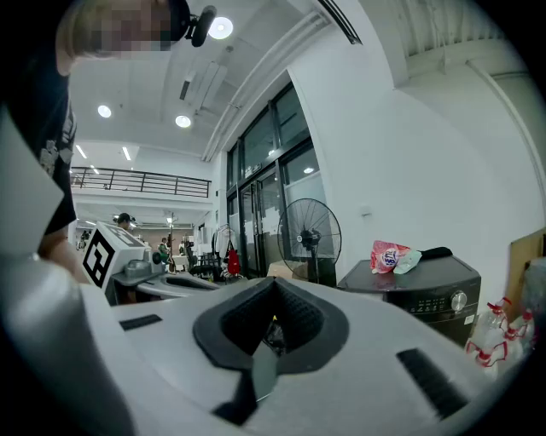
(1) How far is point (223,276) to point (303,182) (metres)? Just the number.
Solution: 2.966
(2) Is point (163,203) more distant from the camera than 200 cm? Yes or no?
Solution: yes
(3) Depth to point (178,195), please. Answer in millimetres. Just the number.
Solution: 4062
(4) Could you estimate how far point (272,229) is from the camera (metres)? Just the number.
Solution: 2.595
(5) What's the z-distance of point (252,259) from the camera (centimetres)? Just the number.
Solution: 304.2
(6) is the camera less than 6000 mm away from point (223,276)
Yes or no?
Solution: yes
